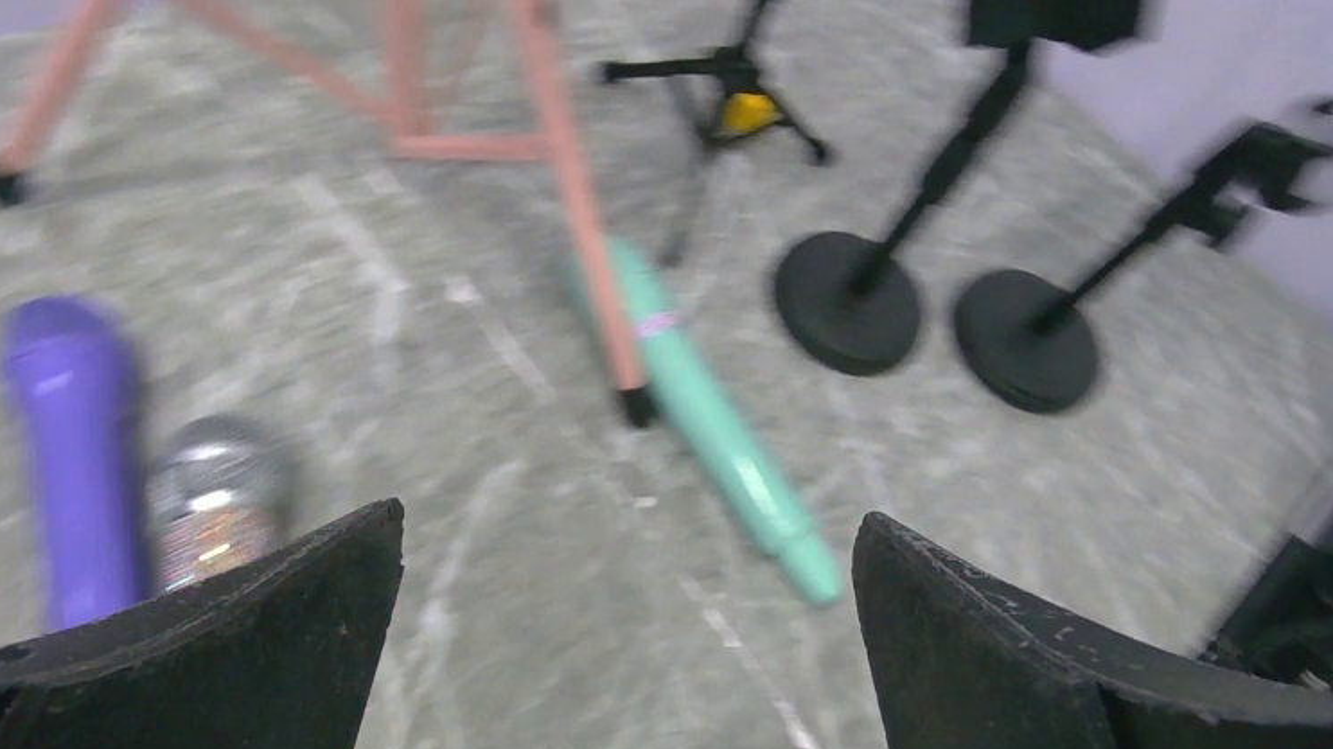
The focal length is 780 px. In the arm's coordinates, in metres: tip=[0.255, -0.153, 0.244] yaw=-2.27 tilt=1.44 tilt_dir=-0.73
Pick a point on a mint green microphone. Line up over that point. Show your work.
Mint green microphone: pixel (694, 401)
Spot straight below the gripper: (519, 736)
Offset right in the picture ≈ 0.073 m
Offset up in the picture ≈ 0.166 m
Picture right, in the arm's axes = (cos(yaw), sin(yaw)) = (cos(-2.27), sin(-2.27)) = (-0.644, -0.765)
Picture up, in the arm's axes = (-sin(yaw), cos(yaw)) = (0.765, -0.644)
Move = offset right · picture right + offset up · picture up = 0.073 · (-0.644, -0.765) + 0.166 · (0.765, -0.644) = (0.080, -0.163) m
Target = tip + move = (0.255, -0.153) + (0.080, -0.163) = (0.335, -0.316) m
Length of the move = √(0.080² + (-0.163)²) = 0.182 m
Lined up before moving (within 0.02 m)? 0.182 ≥ 0.02, so no
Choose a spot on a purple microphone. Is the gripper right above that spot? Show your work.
Purple microphone: pixel (69, 363)
Spot straight below the gripper: (519, 736)
Offset right in the picture ≈ -0.209 m
Offset up in the picture ≈ 0.131 m
Picture right, in the arm's axes = (cos(yaw), sin(yaw)) = (cos(-2.27), sin(-2.27)) = (-0.644, -0.765)
Picture up, in the arm's axes = (-sin(yaw), cos(yaw)) = (0.765, -0.644)
Move = offset right · picture right + offset up · picture up = -0.209 · (-0.644, -0.765) + 0.131 · (0.765, -0.644) = (0.235, 0.076) m
Target = tip + move = (0.255, -0.153) + (0.235, 0.076) = (0.490, -0.077) m
Length of the move = √(0.235² + 0.076²) = 0.247 m
Lined up (within 0.02 m)? 0.247 ≥ 0.02, so no
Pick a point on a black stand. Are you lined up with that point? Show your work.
Black stand: pixel (847, 293)
Spot straight below the gripper: (519, 736)
Offset right in the picture ≈ 0.181 m
Offset up in the picture ≈ 0.275 m
Picture right, in the arm's axes = (cos(yaw), sin(yaw)) = (cos(-2.27), sin(-2.27)) = (-0.644, -0.765)
Picture up, in the arm's axes = (-sin(yaw), cos(yaw)) = (0.765, -0.644)
Move = offset right · picture right + offset up · picture up = 0.181 · (-0.644, -0.765) + 0.275 · (0.765, -0.644) = (0.094, -0.316) m
Target = tip + move = (0.255, -0.153) + (0.094, -0.316) = (0.349, -0.469) m
Length of the move = √(0.094² + (-0.316)²) = 0.330 m
Lined up (within 0.02 m)? 0.330 ≥ 0.02, so no
